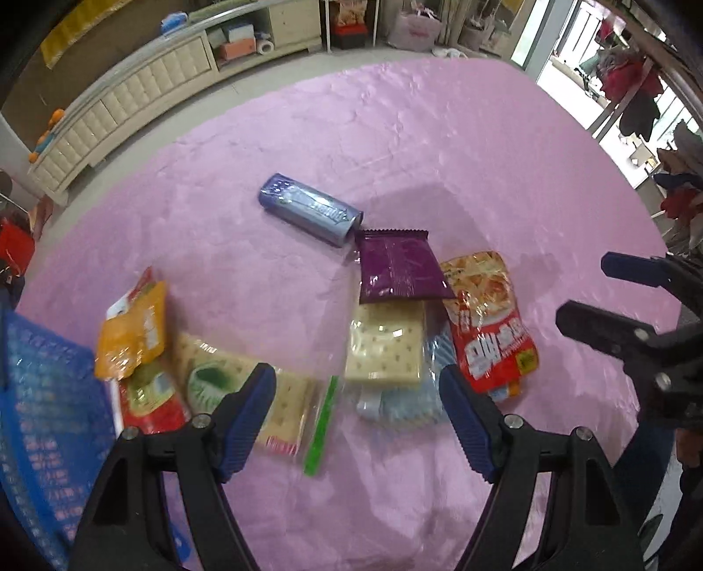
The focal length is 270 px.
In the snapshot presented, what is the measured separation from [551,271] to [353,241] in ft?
0.535

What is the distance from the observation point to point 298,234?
0.591 feet

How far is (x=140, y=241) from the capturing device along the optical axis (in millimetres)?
178

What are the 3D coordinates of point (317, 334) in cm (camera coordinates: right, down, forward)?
(-2.4, 2.5, 16.1)

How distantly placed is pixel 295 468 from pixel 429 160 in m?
0.251

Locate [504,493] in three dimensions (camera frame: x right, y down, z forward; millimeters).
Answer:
(36, 48, 44)

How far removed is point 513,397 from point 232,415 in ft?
0.549

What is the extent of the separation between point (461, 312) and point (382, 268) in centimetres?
5.2

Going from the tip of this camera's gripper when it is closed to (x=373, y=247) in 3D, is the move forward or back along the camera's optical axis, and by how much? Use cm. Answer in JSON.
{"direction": "forward", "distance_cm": 2.9}

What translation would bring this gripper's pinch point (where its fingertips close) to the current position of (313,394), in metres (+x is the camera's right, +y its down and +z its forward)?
(-0.024, 0.023, 0.016)

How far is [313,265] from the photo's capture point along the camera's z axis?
174 millimetres

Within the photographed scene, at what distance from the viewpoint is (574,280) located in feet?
0.579

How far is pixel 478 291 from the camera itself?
0.496ft

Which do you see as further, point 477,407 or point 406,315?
point 406,315

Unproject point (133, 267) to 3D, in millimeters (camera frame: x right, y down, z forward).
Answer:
(-190, -23, 171)

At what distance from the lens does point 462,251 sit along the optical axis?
18.0 centimetres

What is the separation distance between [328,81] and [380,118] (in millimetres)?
98

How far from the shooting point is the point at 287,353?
0.157 m

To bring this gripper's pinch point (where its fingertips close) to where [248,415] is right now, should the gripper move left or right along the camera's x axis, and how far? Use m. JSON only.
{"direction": "left", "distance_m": 0.037}

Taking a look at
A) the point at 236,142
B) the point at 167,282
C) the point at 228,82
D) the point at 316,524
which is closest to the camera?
the point at 316,524

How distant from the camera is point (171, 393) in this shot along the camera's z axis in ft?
0.420

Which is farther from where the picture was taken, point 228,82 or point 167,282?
point 228,82

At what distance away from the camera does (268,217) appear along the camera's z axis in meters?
0.184

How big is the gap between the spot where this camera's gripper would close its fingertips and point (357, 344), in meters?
0.011

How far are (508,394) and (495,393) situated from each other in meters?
0.011

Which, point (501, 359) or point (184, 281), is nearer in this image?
point (501, 359)

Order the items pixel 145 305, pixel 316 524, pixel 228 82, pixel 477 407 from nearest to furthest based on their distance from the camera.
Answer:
pixel 477 407 < pixel 316 524 < pixel 145 305 < pixel 228 82
